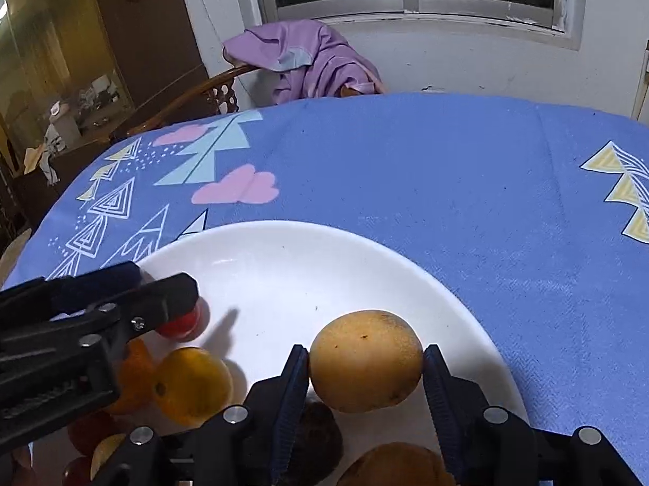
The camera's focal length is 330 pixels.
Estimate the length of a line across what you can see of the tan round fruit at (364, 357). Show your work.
Physical span ≈ 3.7 cm
Edge pixels: (356, 312), (375, 410)
Apparent span = √((375 - 356)² + (410 - 312)²) = 100 px
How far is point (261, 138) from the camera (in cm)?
29.4
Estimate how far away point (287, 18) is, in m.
0.945
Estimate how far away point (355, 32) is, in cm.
88.9
